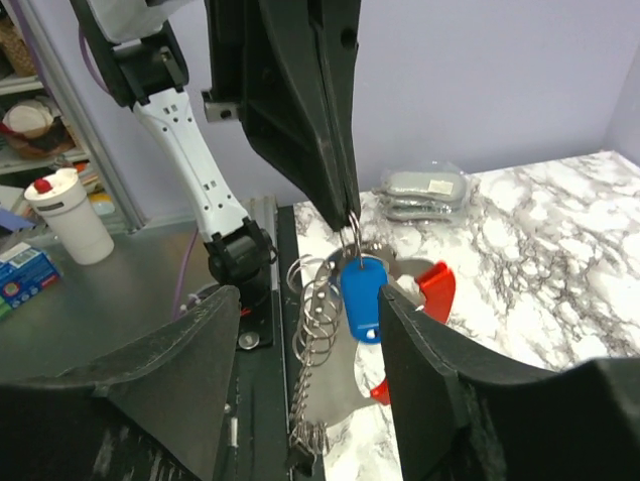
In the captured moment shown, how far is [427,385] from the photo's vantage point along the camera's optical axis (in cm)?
7.4

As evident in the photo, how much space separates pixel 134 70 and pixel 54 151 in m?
2.023

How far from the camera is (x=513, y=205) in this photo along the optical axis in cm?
74.6

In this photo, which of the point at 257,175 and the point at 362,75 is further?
the point at 257,175

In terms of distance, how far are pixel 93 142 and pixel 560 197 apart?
34.65 inches

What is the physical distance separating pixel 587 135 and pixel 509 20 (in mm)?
347

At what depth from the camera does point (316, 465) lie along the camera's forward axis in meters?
0.437

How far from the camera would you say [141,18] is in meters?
0.362

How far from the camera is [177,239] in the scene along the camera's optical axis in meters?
0.792

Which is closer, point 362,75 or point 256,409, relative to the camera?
point 256,409

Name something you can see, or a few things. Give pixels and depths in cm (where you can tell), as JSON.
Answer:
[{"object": "blue-headed key", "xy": [361, 297], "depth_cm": 17.7}, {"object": "keyring", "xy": [316, 331]}]

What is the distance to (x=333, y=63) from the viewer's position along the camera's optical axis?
168 millimetres

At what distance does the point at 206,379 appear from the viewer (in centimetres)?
10.2

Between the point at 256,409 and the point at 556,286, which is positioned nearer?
the point at 256,409

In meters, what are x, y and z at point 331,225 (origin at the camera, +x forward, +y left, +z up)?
(0.181, -0.005, 0.007)

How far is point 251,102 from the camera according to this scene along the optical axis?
0.641 feet

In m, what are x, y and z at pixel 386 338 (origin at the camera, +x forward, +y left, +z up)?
(0.121, -0.020, -0.030)

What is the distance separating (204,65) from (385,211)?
415 mm
